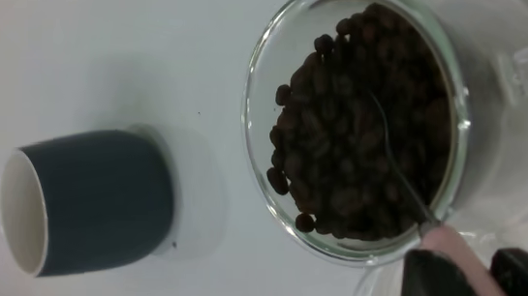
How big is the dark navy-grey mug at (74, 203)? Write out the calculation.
Actual size: about 11.2 cm
Edges: (1, 216), (171, 188)
Size in the image = sqrt((171 - 1)^2 + (216 - 188)^2) = 172 px
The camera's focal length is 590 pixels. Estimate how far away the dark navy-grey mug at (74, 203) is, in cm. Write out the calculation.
Depth = focal length * actual size / size in the image = 590 * 11.2 / 172 = 38.4 cm
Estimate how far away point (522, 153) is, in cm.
21.9
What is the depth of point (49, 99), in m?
0.529
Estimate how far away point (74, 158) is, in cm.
35.9
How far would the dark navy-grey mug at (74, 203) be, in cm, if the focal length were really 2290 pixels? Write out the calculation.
Depth = focal length * actual size / size in the image = 2290 * 11.2 / 172 = 149.1 cm
